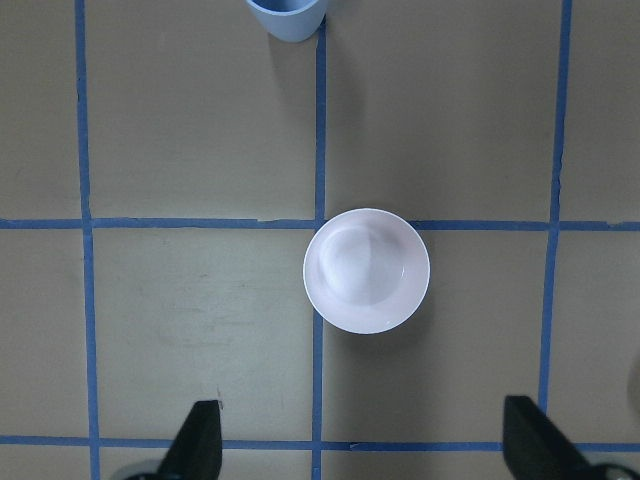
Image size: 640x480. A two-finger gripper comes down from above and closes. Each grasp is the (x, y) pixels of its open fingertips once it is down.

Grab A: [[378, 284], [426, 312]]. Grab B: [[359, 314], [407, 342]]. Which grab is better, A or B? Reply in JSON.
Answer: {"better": "A", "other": "finger_hits_object"}

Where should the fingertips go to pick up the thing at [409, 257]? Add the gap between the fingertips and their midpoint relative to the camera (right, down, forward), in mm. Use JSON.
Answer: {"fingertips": [[383, 256], [426, 233]], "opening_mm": 47, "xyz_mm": [82, 3, 460]}

